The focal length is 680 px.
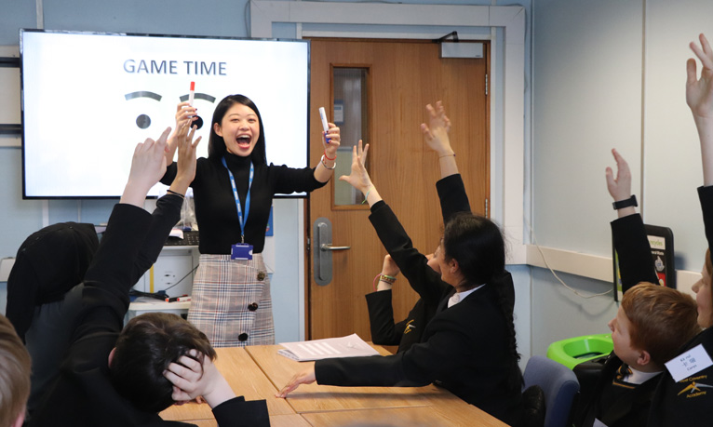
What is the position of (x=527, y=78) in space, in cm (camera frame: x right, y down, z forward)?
(107, -84, 425)

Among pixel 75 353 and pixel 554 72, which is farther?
pixel 554 72

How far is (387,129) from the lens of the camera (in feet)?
13.6

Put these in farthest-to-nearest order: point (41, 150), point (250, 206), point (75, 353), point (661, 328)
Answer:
point (41, 150) → point (250, 206) → point (661, 328) → point (75, 353)

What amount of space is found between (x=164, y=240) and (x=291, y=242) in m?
2.29

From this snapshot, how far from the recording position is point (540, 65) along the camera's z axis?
4168mm

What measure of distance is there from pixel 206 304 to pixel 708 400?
1.95m

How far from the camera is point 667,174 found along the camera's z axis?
3.09m

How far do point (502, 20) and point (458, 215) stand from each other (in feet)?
8.11

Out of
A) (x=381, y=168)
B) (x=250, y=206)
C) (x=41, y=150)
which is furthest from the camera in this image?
(x=381, y=168)

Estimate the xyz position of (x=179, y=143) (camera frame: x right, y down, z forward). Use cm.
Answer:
(-54, -21, 209)

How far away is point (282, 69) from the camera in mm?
3770

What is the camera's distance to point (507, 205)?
167 inches

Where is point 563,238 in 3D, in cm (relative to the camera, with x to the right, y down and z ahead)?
(120, 15, 394)

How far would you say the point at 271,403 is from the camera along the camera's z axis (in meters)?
1.91

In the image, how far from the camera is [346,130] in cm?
412

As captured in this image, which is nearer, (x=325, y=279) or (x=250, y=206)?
(x=250, y=206)

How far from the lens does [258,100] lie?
3.75 m

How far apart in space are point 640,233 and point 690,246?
1.12 m

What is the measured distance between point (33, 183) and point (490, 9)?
109 inches

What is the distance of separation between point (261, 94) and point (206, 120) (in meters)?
0.33

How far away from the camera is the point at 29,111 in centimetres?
347

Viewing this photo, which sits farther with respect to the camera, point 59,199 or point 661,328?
point 59,199
